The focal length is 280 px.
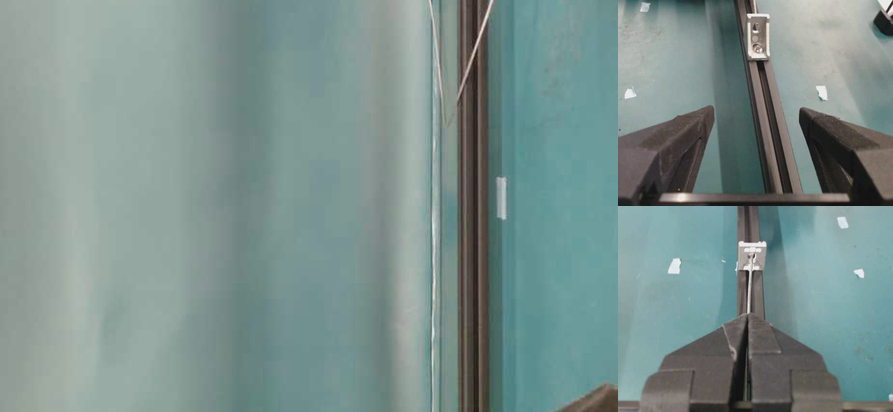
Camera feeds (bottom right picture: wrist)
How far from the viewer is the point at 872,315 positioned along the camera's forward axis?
248 mm

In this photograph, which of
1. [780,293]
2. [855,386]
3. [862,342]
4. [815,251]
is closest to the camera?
[855,386]

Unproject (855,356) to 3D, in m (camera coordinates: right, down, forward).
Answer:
(0.083, 0.036, 0.227)

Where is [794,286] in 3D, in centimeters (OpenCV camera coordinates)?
(3.7, -2.5, 26.0)

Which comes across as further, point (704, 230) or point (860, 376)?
point (704, 230)

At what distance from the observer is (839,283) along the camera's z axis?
26.5 centimetres

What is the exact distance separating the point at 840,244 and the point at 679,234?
168mm

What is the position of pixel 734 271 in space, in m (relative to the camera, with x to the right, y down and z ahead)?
(-0.018, -0.040, 0.266)

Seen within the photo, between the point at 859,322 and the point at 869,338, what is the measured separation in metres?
0.016

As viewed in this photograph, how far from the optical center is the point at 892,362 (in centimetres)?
22.7

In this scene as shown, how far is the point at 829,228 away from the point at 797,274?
79mm

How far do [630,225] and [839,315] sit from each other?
0.748 ft

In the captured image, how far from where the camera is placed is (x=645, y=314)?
9.29 inches

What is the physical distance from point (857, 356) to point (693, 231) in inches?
7.91

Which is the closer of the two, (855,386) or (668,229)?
(855,386)

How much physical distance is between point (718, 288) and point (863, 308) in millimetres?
132

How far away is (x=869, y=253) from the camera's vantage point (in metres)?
0.288

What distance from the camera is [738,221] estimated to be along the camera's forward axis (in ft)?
0.814

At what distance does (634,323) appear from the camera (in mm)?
231

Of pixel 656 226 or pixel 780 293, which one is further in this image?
pixel 656 226

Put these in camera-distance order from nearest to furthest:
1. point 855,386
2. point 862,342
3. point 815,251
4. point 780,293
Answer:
point 855,386 < point 862,342 < point 780,293 < point 815,251

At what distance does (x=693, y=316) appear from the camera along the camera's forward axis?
238 millimetres

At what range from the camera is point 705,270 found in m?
0.264
